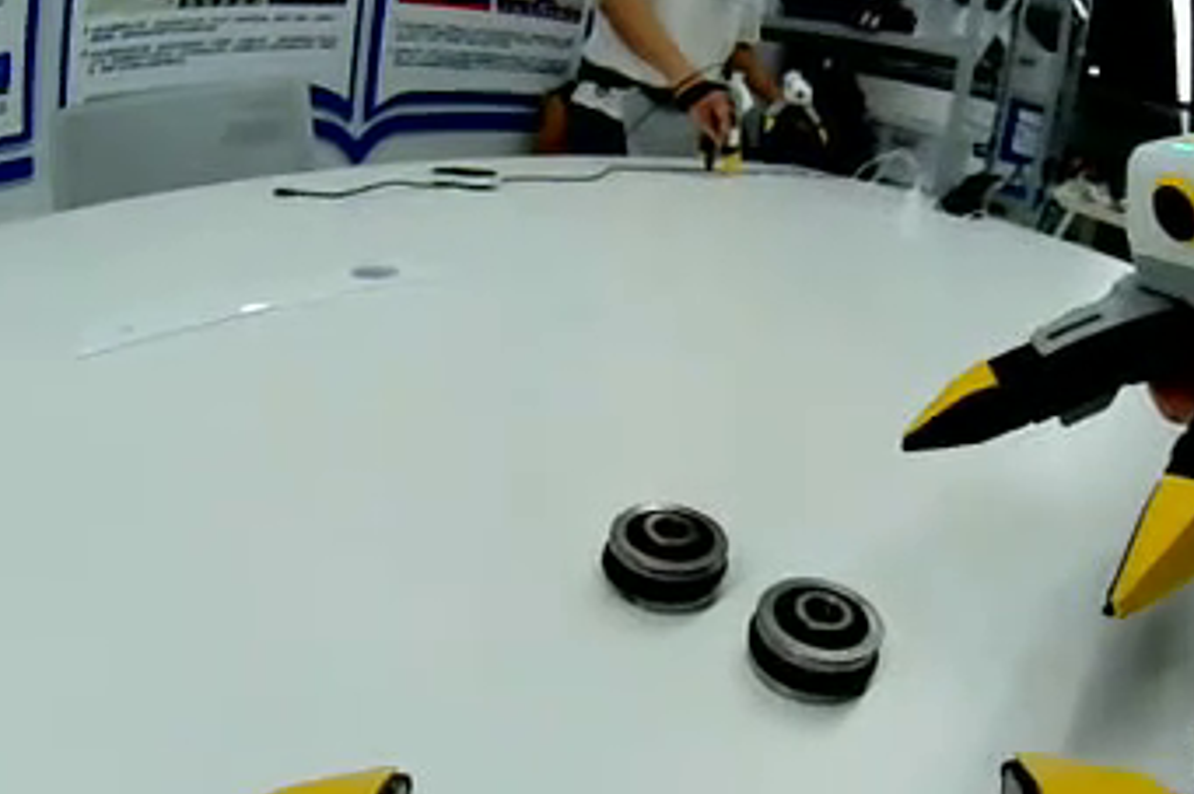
Question: Need depth of the small metal wheel at x=660, y=557 from the camera. A rough figure will do. Use a full sentence.
Answer: By my estimate, the small metal wheel at x=660, y=557 is 10 in from the camera.

Question: the small metal wheel at x=660, y=557 broader than 0.91 in
Answer: Yep.

